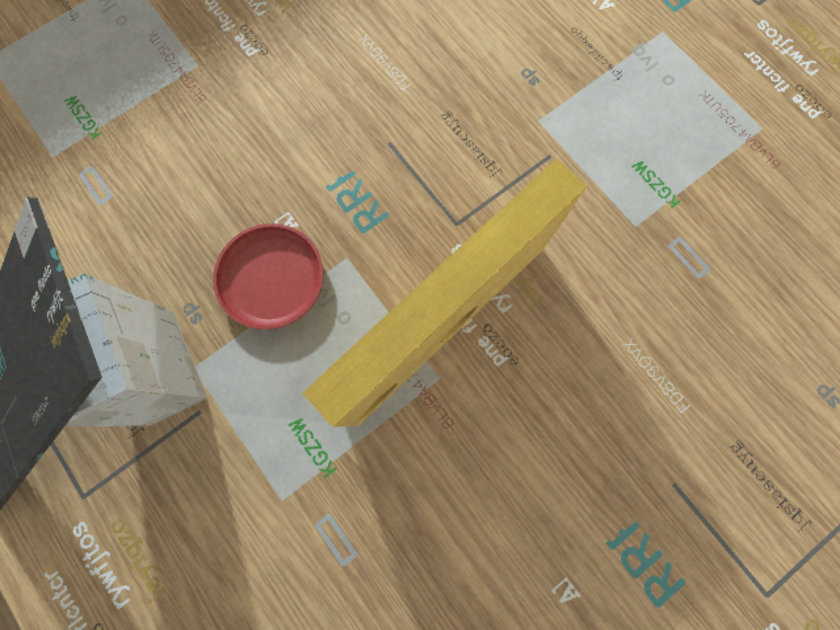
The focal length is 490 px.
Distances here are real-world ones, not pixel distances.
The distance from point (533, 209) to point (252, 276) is 20.7 cm.
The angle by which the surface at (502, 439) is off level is 0 deg.
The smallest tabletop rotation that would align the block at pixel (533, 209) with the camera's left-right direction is 44 deg.
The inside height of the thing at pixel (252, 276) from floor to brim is 0.9 cm.
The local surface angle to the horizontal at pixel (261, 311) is 1 deg.
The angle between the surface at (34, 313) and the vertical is 49 deg.
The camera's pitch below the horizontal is 78 deg.
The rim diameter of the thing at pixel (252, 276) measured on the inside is 7.3 cm.
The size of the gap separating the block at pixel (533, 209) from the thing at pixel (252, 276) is 5.9 cm.
